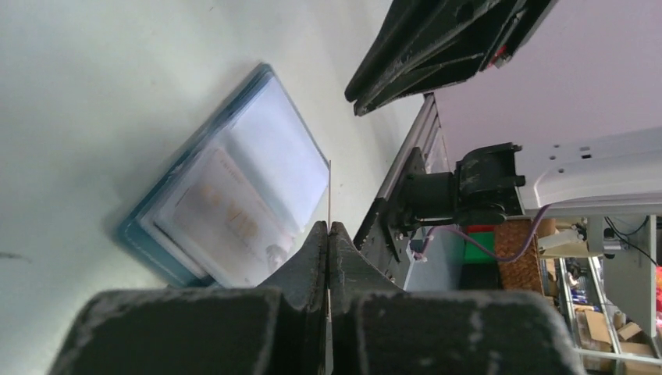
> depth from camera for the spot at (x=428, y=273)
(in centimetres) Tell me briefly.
Maybe 54.8cm.
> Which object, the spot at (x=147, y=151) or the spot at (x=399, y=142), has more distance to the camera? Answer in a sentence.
I'd go with the spot at (x=399, y=142).
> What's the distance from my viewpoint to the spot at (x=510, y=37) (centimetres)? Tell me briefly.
Roughly 19.2cm.
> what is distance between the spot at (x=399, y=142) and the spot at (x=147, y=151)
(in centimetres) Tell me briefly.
roughly 38.3cm
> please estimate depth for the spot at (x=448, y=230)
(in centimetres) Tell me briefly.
69.8cm, roughly.
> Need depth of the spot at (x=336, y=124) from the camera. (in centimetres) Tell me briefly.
Approximately 33.4cm.
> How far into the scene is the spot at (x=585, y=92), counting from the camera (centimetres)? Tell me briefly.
Approximately 59.6cm.
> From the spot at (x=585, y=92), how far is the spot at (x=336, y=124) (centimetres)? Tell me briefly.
Around 53.2cm, point to point.
